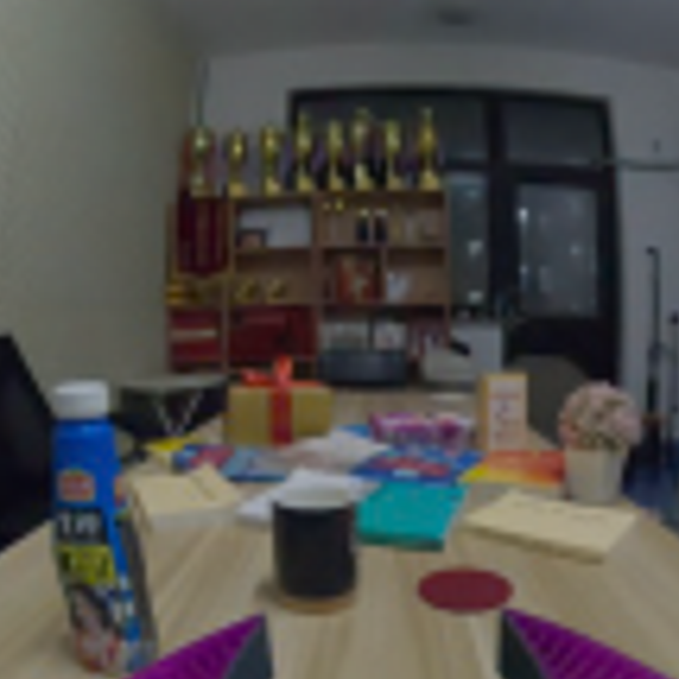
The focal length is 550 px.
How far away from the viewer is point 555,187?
3.535m

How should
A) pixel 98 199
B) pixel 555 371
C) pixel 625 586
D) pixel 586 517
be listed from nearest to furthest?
pixel 625 586 < pixel 586 517 < pixel 98 199 < pixel 555 371

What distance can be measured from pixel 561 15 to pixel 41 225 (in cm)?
319.0

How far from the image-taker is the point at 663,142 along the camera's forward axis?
11.126 ft

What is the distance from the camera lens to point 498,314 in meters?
3.581

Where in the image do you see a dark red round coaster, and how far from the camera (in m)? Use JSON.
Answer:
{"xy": [466, 593], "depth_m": 0.470}

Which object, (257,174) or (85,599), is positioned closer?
(85,599)

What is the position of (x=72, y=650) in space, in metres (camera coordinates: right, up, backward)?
(-0.224, -0.241, -0.357)

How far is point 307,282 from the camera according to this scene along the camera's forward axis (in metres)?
3.430

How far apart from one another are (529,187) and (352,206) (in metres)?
1.231

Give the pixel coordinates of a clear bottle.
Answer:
(98, 536)

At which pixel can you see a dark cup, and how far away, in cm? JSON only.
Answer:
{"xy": [314, 542], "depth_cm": 44.7}

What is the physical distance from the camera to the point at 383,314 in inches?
135.53

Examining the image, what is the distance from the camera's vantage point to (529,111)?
3.529m

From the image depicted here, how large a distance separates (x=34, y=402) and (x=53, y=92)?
53.96 inches

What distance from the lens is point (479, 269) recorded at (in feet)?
11.797

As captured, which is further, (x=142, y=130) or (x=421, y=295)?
(x=421, y=295)

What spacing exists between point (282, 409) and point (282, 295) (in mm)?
2416

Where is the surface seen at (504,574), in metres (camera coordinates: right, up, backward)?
(0.164, -0.234, -0.504)

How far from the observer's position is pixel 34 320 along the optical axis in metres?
2.060
